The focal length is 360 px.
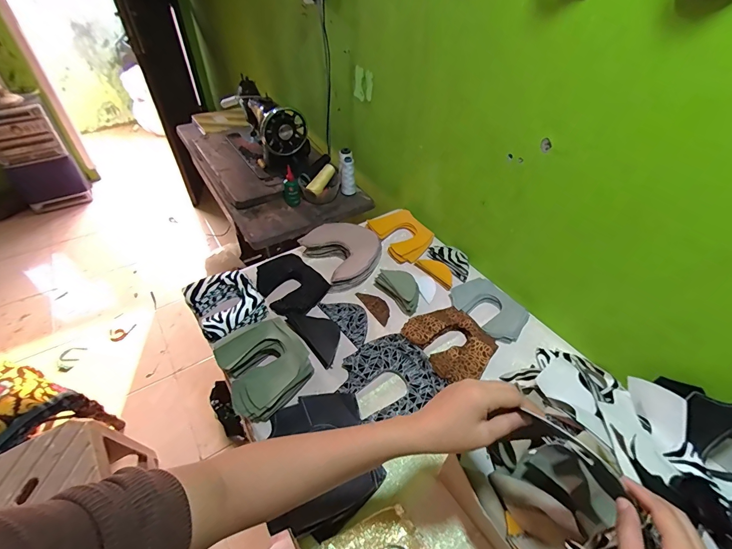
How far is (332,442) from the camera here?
0.352 meters

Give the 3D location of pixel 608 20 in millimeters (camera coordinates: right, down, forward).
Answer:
(321, -336, 479)

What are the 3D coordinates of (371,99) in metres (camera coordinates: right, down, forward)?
(0.014, -0.479, 0.987)

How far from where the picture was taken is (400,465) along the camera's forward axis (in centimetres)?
56.6

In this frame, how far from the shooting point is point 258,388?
2.008 feet

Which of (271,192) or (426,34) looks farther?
(271,192)

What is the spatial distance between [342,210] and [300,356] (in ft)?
1.691

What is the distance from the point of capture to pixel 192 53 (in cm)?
210.7

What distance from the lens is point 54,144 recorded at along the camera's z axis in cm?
204.9

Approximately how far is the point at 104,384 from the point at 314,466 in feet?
4.885

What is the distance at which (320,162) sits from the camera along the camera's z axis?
42.79 inches

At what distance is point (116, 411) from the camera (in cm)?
135.1

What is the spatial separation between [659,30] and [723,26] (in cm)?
6.1

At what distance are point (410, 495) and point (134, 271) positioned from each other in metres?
1.856

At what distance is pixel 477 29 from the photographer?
2.093ft

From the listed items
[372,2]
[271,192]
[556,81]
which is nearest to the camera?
[556,81]

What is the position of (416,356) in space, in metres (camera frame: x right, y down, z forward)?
(0.096, 0.157, 0.691)

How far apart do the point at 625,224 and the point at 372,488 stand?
0.563m

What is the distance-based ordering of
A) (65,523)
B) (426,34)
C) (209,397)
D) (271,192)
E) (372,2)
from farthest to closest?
1. (209,397)
2. (271,192)
3. (372,2)
4. (426,34)
5. (65,523)

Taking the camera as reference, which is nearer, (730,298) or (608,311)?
(730,298)

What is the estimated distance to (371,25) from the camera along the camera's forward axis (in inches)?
34.20

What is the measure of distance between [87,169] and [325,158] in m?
1.976

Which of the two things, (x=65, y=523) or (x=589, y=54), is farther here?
(x=589, y=54)
